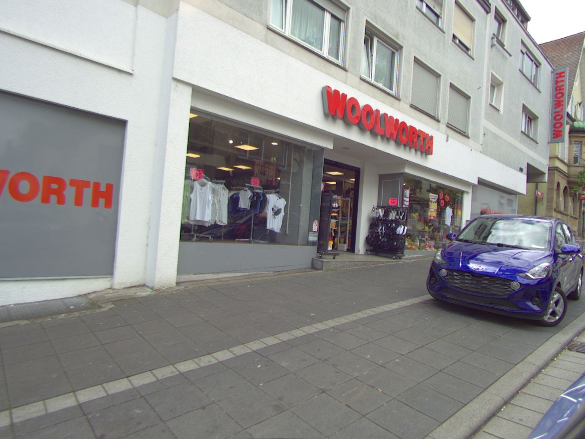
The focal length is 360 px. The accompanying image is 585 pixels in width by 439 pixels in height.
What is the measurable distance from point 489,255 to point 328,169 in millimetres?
10133

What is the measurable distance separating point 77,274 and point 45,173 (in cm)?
148

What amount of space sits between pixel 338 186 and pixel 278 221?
30.4 feet

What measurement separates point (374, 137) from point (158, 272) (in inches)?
250

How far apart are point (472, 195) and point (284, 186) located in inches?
357

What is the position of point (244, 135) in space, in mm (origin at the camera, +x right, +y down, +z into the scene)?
(-1376, -2292, 10254)

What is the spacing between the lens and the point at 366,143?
9.37m

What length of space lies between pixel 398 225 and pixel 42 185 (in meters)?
8.97

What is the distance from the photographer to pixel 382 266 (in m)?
9.09

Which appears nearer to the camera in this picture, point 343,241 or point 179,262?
point 179,262

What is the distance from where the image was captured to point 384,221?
11.1 meters

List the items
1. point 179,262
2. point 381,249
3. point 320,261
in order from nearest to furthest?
point 179,262 → point 320,261 → point 381,249

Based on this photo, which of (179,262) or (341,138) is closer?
(179,262)

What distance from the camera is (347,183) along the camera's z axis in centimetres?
1711

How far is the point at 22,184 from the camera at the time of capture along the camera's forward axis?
192 inches

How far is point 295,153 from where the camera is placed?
29.5ft

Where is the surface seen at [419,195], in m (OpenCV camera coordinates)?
(5.39, -1.00, 15.58)

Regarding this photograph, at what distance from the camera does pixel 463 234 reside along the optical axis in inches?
250

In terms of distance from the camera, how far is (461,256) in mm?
5530

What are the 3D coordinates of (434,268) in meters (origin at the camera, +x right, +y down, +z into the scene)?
(2.23, 0.75, 5.82)

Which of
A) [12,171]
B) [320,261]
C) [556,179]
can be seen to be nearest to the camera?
[12,171]

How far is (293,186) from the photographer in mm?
8915
